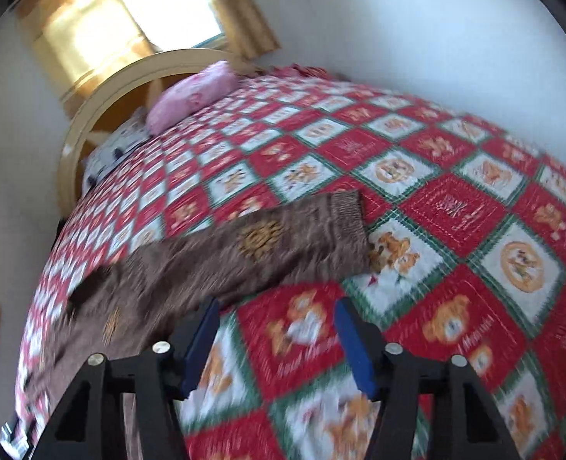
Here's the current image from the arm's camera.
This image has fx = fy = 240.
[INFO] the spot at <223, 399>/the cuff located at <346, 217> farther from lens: The cuff located at <346, 217>.
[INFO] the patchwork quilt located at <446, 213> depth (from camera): 19.6 cm.
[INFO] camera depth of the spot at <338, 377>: 13.8 cm.
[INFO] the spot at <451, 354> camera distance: 11.3 cm.
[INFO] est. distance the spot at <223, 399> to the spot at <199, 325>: 11.9 cm.
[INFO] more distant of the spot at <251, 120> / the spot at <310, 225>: The spot at <251, 120>.
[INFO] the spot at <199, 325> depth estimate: 8.6 cm.
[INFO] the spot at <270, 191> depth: 34.3 cm.
